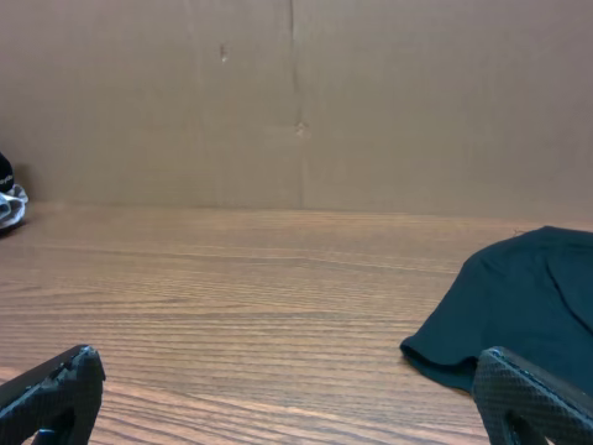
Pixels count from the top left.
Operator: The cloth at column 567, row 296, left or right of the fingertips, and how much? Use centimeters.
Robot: Right 27.9 cm.
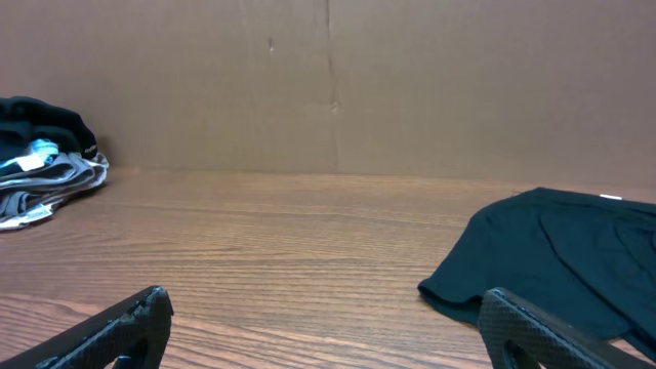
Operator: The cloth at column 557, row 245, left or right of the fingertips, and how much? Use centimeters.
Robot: Right 27.9 cm.
